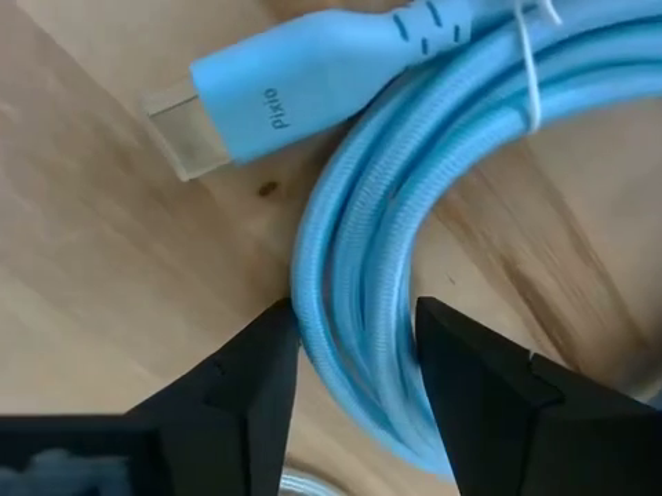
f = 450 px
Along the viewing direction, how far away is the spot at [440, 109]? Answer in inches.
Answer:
3.3 in
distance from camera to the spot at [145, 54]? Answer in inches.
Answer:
3.1 in
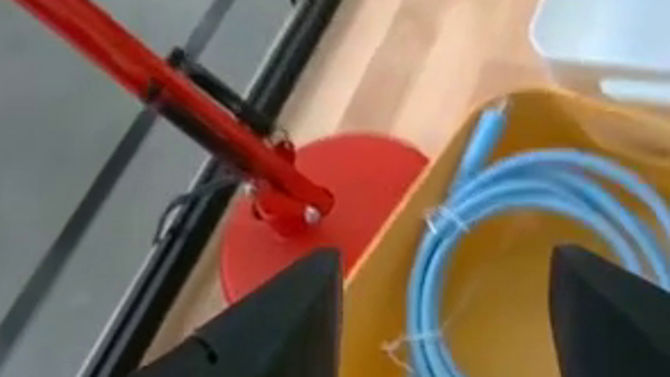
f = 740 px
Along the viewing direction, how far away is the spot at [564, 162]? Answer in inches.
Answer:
14.0 in
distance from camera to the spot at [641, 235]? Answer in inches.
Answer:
13.0 in
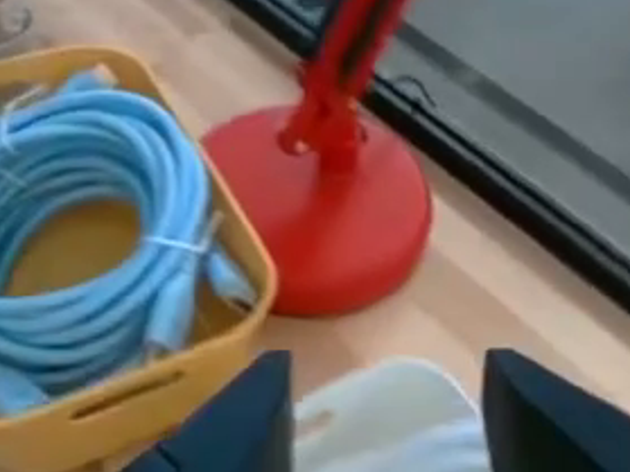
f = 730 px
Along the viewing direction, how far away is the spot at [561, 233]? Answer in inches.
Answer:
16.9 in
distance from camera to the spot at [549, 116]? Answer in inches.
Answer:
75.3 in
